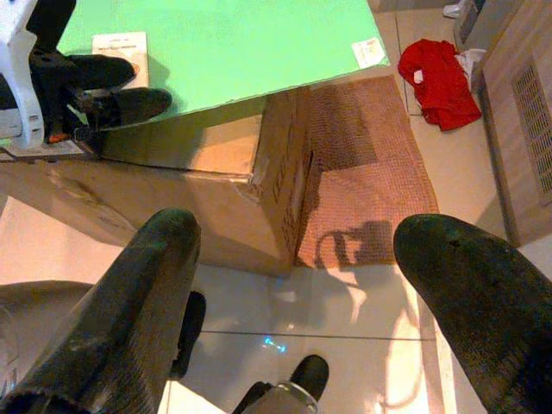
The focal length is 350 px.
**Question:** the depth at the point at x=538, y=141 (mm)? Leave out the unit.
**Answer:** 585

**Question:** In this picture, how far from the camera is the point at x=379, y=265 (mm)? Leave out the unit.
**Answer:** 726

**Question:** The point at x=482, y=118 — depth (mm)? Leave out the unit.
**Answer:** 813

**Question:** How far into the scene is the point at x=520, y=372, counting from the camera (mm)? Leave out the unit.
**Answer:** 61

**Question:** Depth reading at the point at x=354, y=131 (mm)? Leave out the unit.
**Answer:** 837

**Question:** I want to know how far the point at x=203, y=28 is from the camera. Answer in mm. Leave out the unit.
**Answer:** 318

